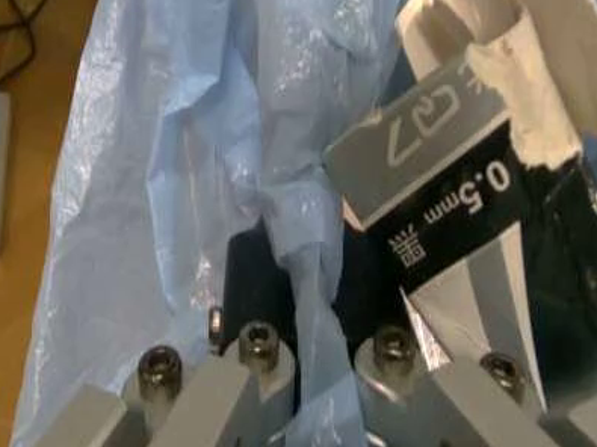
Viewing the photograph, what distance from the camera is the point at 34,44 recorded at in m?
1.004

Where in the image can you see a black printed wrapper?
(504, 248)

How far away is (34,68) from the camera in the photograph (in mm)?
980

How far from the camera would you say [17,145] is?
905mm

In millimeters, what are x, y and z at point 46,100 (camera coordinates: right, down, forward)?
(-522, -191, 965)

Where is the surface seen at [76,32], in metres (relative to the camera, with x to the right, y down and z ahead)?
(-0.503, -0.324, 1.062)

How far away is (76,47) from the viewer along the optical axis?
1047 mm

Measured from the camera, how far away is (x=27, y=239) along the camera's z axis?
2.769ft

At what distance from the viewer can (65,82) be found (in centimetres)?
100.4

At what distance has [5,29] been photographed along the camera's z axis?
38.89 inches

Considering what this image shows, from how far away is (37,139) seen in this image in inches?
36.46
